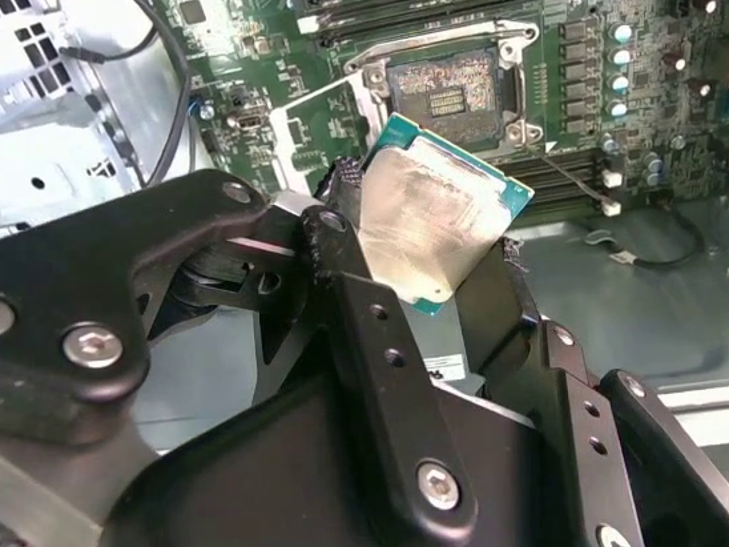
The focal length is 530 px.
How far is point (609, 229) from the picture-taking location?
31.7 centimetres

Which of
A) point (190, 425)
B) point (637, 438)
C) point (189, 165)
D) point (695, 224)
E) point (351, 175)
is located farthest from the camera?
point (189, 165)

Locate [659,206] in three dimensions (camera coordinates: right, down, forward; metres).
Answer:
(0.181, -0.041, 0.314)

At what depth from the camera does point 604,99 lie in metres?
0.282

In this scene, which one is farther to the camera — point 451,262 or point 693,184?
point 693,184

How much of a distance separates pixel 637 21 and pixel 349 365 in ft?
0.884

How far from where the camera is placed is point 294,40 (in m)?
0.275

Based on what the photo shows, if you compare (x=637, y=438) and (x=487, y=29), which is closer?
(x=637, y=438)

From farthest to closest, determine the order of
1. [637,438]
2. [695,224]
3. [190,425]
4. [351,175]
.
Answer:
[695,224] → [190,425] → [351,175] → [637,438]

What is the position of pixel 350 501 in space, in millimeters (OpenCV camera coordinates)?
(-2, 27, 63)

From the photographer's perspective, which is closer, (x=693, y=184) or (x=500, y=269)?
(x=500, y=269)

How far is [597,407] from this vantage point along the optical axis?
9.4 cm

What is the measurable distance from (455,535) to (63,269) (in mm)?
58

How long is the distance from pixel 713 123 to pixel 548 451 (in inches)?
11.29

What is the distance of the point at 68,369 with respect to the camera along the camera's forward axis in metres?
0.059

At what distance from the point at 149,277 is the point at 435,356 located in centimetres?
20.3

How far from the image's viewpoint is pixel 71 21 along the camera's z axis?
0.946ft

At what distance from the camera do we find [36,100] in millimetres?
269

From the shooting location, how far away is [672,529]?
0.089 m

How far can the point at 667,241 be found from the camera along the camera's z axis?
295 mm

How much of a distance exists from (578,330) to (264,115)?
0.676 ft

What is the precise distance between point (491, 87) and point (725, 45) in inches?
4.53

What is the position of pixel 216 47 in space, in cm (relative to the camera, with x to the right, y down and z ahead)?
(-7.9, -12.0, 27.9)
